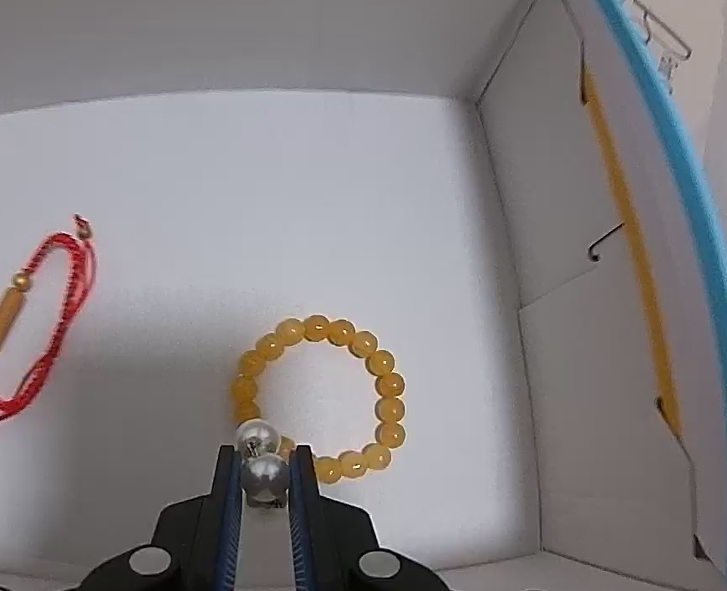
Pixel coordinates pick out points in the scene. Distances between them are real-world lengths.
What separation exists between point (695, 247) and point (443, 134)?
15.0 cm

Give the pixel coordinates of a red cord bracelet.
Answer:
(35, 324)

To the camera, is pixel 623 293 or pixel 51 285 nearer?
pixel 623 293

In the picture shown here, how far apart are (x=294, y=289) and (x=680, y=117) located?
0.512ft

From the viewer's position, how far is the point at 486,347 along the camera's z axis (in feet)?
0.706

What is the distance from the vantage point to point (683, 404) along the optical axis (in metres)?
0.124

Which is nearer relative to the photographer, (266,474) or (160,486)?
(266,474)

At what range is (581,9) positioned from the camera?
154mm

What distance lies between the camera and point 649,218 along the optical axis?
138 mm

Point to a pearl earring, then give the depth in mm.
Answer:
[262,475], 116 mm

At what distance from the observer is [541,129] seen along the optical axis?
0.198 m

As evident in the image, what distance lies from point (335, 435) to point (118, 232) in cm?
12.3

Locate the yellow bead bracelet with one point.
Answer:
(323, 399)

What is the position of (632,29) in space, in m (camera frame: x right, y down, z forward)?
(0.091, -0.086, 0.135)

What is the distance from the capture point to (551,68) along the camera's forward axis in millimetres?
183

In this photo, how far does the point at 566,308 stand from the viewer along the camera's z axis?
0.188 m

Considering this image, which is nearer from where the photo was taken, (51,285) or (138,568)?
(138,568)

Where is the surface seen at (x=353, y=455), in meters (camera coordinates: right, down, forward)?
(-0.003, 0.060, 0.189)

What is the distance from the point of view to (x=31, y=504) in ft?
0.520

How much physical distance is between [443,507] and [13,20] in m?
0.267
